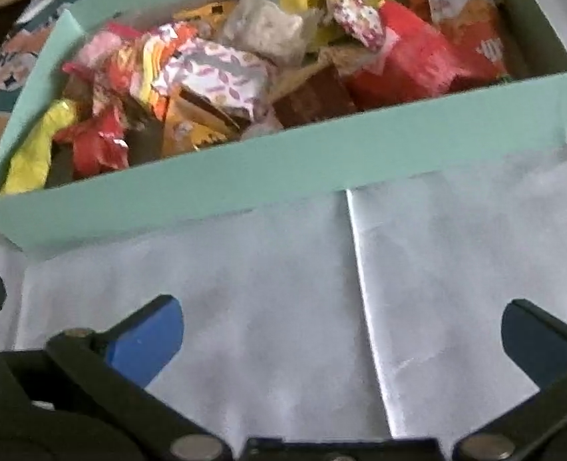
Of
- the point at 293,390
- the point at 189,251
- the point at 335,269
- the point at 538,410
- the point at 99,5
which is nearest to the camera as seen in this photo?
the point at 538,410

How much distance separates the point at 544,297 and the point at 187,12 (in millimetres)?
370

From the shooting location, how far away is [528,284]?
8.72 inches

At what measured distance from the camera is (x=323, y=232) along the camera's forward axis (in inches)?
10.76

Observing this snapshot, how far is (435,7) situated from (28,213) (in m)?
0.31

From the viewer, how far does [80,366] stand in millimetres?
79

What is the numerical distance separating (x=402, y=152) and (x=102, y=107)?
217 mm

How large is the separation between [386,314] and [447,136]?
0.10m

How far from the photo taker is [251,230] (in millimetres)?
289

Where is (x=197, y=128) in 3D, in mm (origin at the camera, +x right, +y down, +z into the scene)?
(-53, -61, 296)

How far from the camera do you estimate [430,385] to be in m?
0.22

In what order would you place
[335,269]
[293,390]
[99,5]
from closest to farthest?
[293,390], [335,269], [99,5]

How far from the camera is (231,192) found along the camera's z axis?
280mm

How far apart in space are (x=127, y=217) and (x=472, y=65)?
22.6 centimetres

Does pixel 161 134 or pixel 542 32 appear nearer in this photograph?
pixel 542 32

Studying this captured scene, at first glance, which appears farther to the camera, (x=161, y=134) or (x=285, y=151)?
(x=161, y=134)

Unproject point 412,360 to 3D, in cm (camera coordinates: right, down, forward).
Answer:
(6.0, 6.2, 22.4)

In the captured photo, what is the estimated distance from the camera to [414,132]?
0.788 ft

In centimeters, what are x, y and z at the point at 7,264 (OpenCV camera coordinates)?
(-21.6, 3.1, 34.4)

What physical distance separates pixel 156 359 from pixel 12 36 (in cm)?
65.5

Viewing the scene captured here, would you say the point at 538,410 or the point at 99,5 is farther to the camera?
the point at 99,5

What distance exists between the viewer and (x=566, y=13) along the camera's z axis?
0.29 m

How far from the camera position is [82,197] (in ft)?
0.93
